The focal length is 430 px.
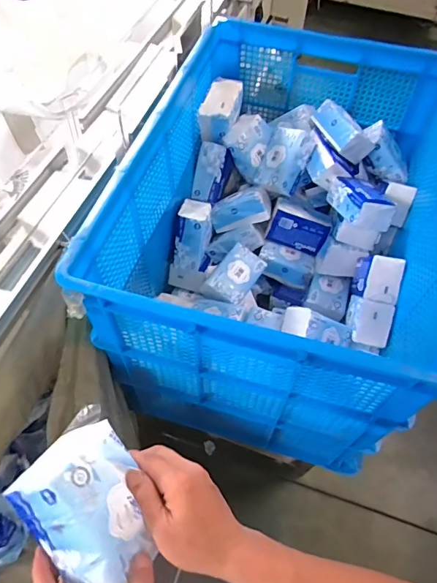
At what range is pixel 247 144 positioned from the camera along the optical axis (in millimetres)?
1033

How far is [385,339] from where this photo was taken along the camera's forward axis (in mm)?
881

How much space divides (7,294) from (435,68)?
1.03 m

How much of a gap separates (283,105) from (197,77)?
0.33 meters

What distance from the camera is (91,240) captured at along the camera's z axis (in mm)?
646

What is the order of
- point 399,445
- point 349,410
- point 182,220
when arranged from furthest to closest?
point 399,445
point 182,220
point 349,410

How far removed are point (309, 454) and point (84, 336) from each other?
1.744ft

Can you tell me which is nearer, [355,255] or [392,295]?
[392,295]

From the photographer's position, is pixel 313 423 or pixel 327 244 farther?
pixel 327 244

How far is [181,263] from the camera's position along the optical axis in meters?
1.04

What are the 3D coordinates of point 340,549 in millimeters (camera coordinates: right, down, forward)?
(376, 791, 1334)

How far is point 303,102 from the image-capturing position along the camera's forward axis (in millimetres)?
1173

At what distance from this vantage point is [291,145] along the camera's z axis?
101.6cm

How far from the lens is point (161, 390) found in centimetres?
87.7

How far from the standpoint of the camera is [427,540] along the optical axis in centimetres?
142.3

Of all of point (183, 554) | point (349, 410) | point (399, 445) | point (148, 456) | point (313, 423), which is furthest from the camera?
point (399, 445)

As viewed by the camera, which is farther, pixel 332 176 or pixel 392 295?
pixel 332 176

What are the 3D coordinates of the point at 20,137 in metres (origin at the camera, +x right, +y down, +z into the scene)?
(-0.602, -0.467, 1.317)

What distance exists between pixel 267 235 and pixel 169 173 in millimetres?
320

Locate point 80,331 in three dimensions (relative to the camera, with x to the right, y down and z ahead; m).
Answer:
(-0.255, 0.074, 0.800)

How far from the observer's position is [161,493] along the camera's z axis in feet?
1.29

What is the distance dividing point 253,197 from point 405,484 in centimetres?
110.4

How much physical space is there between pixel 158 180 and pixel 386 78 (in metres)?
0.65
